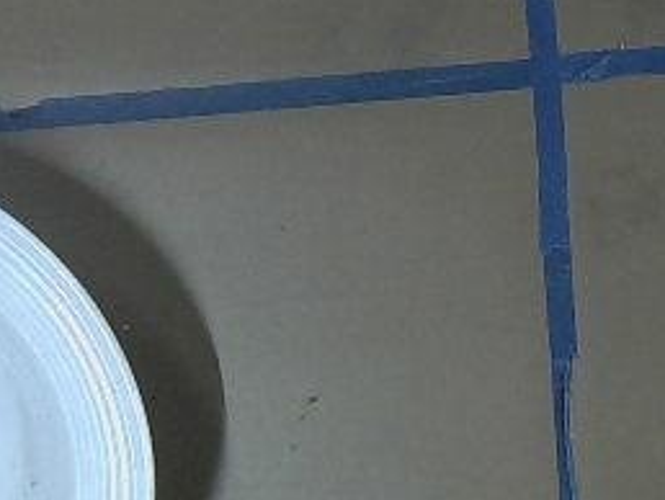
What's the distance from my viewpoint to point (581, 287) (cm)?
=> Depth: 42.5 cm.
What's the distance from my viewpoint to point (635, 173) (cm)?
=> Depth: 41.8 cm.
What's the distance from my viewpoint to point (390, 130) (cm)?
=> Depth: 42.9 cm.
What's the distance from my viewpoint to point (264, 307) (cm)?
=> Depth: 44.3 cm.
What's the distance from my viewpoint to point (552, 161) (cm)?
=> Depth: 42.2 cm.
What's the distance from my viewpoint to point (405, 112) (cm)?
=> Depth: 42.8 cm.
